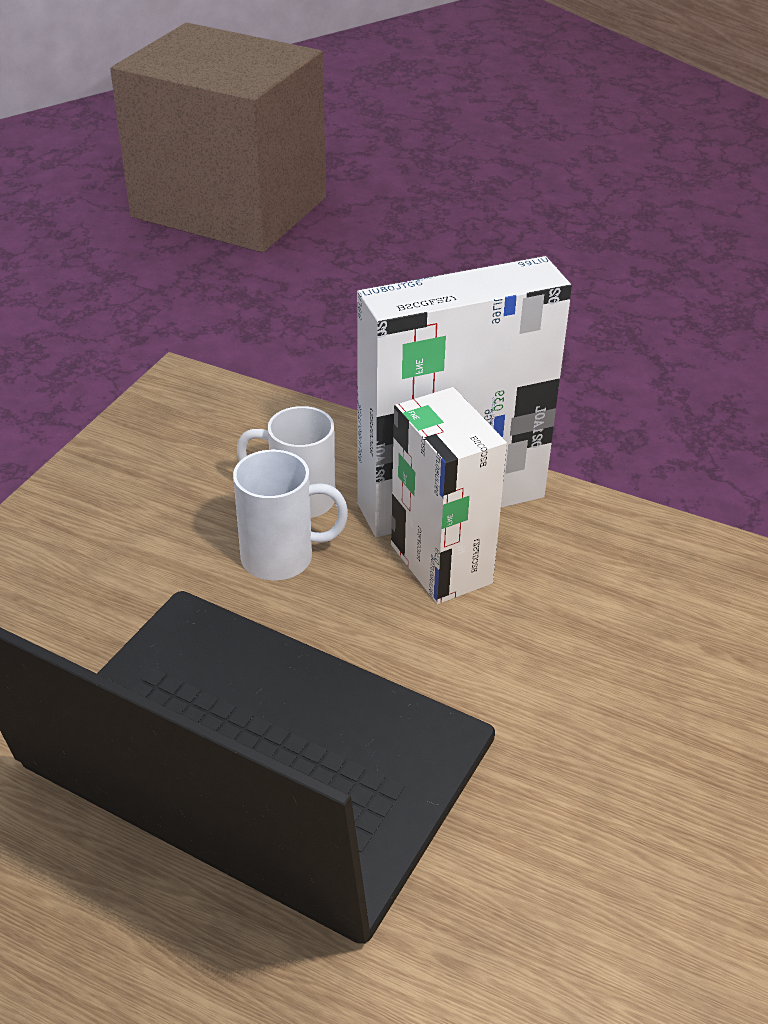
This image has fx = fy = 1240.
What's the as-the-crow-flies distance from point (54, 239) to the box at (468, 352)? Tell me briefly.
Answer: Between point (54, 239) and the box at (468, 352), the distance is 261.5 cm.
What's the as-the-crow-flies distance from the laptop at (234, 784) to the mug at (279, 518)? Tell me briefly.
Answer: Between the laptop at (234, 784) and the mug at (279, 518), the distance is 38.2 cm.
What's the as-the-crow-flies distance from point (537, 272) to point (217, 305)? Tell me briefly.
Answer: Between point (537, 272) and point (217, 305), the distance is 218.2 cm.
What's the as-the-crow-flies distance from point (342, 743) to point (62, 729)? Tell me briefly.
Answer: Between point (342, 743) and point (62, 729), the distance is 24.7 cm.
